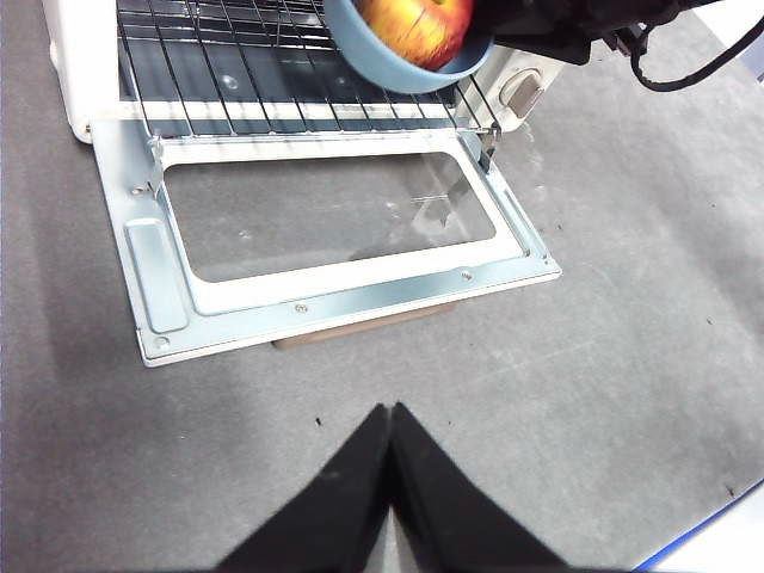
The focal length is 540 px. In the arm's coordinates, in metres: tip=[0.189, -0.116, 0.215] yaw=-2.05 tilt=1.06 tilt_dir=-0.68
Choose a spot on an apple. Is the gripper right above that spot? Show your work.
Apple: pixel (425, 30)
Where the gripper would land: below the image
Gap right in the image ≈ 0.036 m
Gap up in the image ≈ 0.278 m
Image right, in the arm's axes = (cos(yaw), sin(yaw)) = (cos(-2.05), sin(-2.05)) = (-0.461, -0.887)
Image up, in the arm's axes = (-sin(yaw), cos(yaw)) = (0.887, -0.461)
Move = gap right · image right + gap up · image up = 0.036 · (-0.461, -0.887) + 0.278 · (0.887, -0.461) = (0.230, -0.160) m
New position = tip + move = (0.189, -0.116) + (0.230, -0.160) = (0.419, -0.276) m
Length of the move = √(0.230² + (-0.160)²) = 0.280 m
Lined up (within 0.02 m)? 0.280 ≥ 0.02, so no
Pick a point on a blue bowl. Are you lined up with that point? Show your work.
Blue bowl: pixel (364, 50)
Where the gripper would land: below the image
Gap right in the image ≈ 0.002 m
Gap up in the image ≈ 0.265 m
Image right, in the arm's axes = (cos(yaw), sin(yaw)) = (cos(-2.05), sin(-2.05)) = (-0.461, -0.887)
Image up, in the arm's axes = (-sin(yaw), cos(yaw)) = (0.887, -0.461)
Move = gap right · image right + gap up · image up = 0.002 · (-0.461, -0.887) + 0.265 · (0.887, -0.461) = (0.234, -0.124) m
New position = tip + move = (0.189, -0.116) + (0.234, -0.124) = (0.423, -0.240) m
Length of the move = √(0.234² + (-0.124)²) = 0.265 m
Lined up (within 0.02 m)? 0.265 ≥ 0.02, so no
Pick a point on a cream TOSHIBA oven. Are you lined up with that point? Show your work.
Cream TOSHIBA oven: pixel (290, 197)
Where the gripper would land: below the image
Gap right in the image ≈ -0.019 m
Gap up in the image ≈ 0.254 m
Image right, in the arm's axes = (cos(yaw), sin(yaw)) = (cos(-2.05), sin(-2.05)) = (-0.461, -0.887)
Image up, in the arm's axes = (-sin(yaw), cos(yaw)) = (0.887, -0.461)
Move = gap right · image right + gap up · image up = -0.019 · (-0.461, -0.887) + 0.254 · (0.887, -0.461) = (0.234, -0.100) m
New position = tip + move = (0.189, -0.116) + (0.234, -0.100) = (0.423, -0.216) m
Length of the move = √(0.234² + (-0.100)²) = 0.254 m
Lined up (within 0.02 m)? 0.254 ≥ 0.02, so no
